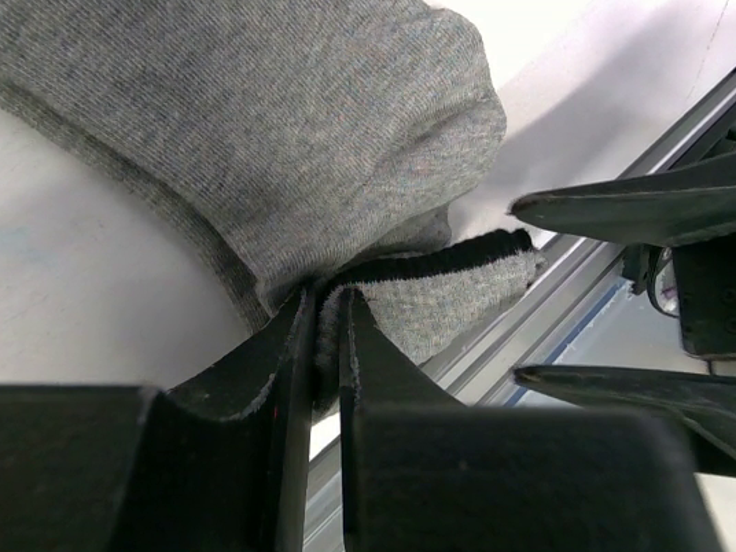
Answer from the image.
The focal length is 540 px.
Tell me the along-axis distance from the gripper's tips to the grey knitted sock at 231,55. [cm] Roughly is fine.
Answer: The approach depth from the fingertips to the grey knitted sock at 231,55 is about 2 centimeters.
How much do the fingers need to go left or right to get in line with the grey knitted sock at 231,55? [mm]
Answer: In the left-right direction, the grey knitted sock at 231,55 is displaced from the claw by 21 millimeters to the left.
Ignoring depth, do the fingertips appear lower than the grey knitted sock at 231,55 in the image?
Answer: Yes.
